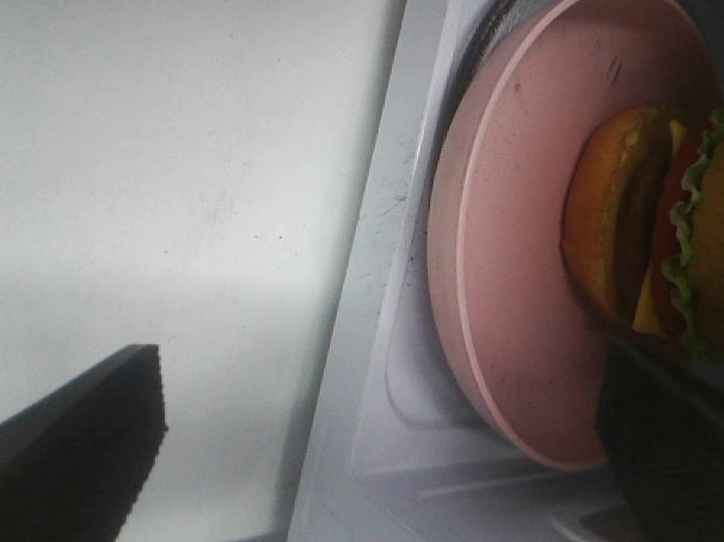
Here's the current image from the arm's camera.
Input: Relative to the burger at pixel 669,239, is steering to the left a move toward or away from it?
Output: Away from
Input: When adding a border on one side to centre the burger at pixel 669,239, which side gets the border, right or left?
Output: Right
